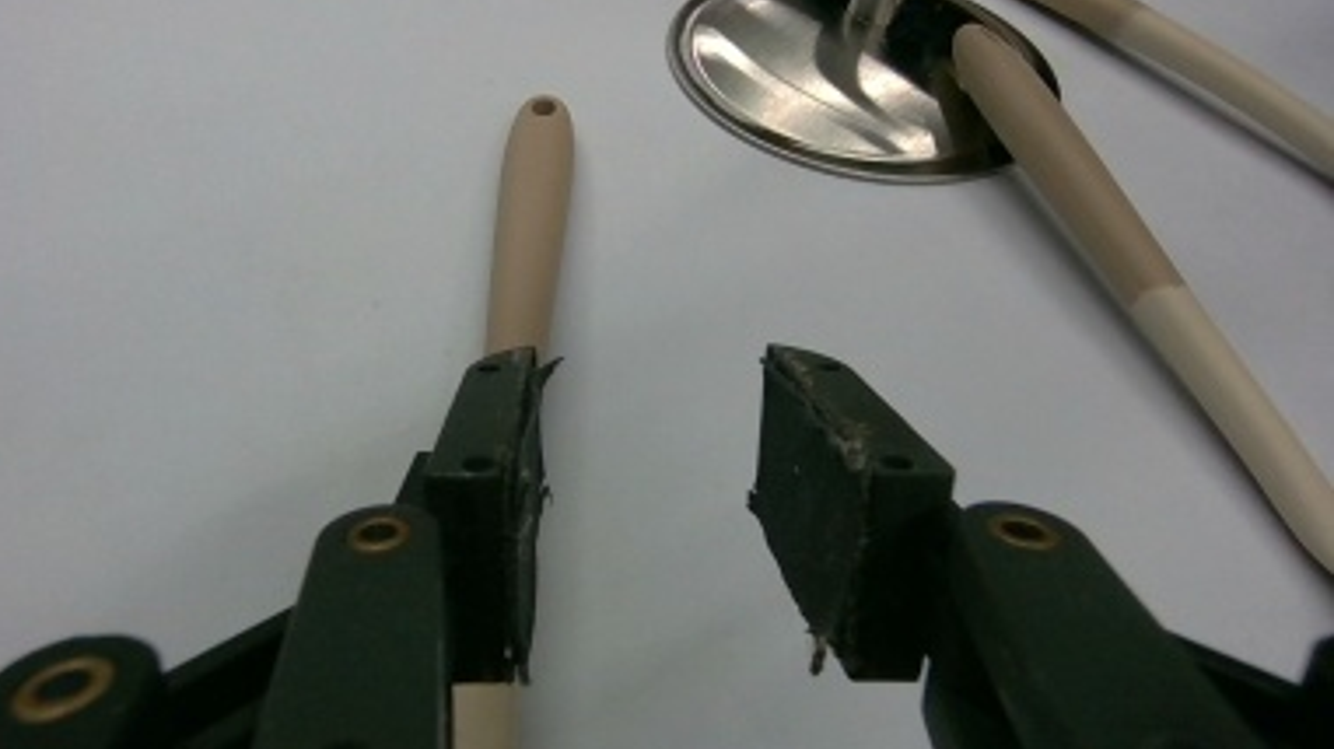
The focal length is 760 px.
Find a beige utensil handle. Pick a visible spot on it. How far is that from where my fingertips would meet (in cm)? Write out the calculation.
Where the fingertips would meet: pixel (660, 397), depth: about 11.2 cm
Beige utensil handle: pixel (1048, 145), depth: about 22.4 cm
Ahead = object depth - fingertip depth = 22.4 - 11.2 = 11.2 cm
Right of the fingertips: about 12.7 cm
Down from the fingertips: about -6.8 cm
Distance = sqrt(ahead^2 + right^2 + down^2) = sqrt(11.2^2 + 12.7^2 + (-6.8)^2) = 18.2 cm
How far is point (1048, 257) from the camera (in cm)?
23.0
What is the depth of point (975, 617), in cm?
6.1
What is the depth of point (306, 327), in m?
0.200
